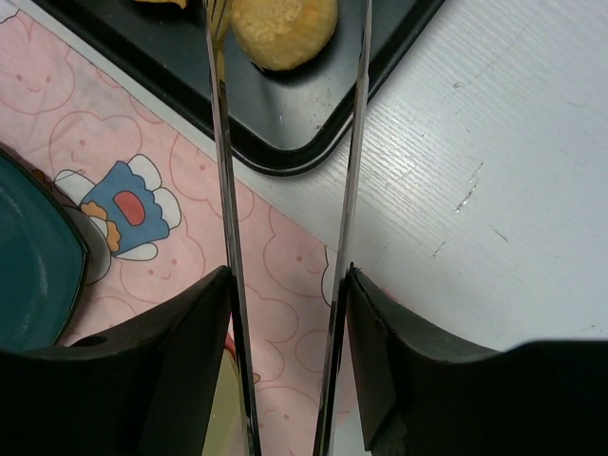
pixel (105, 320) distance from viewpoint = 27.3 centimetres
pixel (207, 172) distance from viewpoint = 24.8 centimetres
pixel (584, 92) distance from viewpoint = 21.3 centimetres
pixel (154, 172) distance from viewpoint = 25.3 centimetres
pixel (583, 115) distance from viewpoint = 21.4 centimetres
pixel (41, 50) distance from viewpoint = 25.1 centimetres
